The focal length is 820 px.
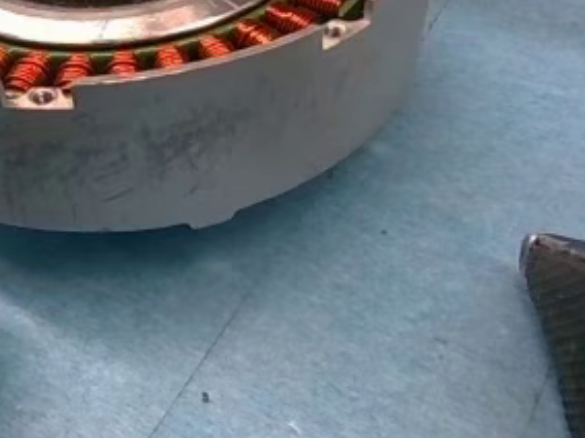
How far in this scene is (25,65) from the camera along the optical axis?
0.10 metres

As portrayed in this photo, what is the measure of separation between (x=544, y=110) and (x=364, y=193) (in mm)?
35

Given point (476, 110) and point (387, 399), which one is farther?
point (476, 110)

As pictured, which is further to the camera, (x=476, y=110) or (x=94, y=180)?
(x=476, y=110)

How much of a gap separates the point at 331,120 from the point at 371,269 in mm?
24

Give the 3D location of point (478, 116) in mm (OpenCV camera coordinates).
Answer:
(30, -17, 139)

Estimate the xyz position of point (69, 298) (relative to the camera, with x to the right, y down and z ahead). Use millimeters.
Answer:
(-31, 11, 113)

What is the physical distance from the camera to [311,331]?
11.1 cm

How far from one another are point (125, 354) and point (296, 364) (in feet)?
0.07

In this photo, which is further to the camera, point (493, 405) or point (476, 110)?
point (476, 110)

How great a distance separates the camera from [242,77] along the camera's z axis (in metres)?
0.09

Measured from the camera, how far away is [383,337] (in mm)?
111

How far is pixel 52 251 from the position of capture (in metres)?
0.12

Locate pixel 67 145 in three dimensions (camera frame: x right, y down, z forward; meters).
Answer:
(-0.026, -0.009, 0.093)

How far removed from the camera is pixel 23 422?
101 millimetres

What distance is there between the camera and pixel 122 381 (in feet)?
0.34

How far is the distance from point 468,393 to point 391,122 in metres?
0.05

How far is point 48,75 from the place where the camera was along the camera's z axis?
103mm

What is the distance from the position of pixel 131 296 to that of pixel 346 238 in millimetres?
32

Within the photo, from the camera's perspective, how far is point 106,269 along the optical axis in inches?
4.59
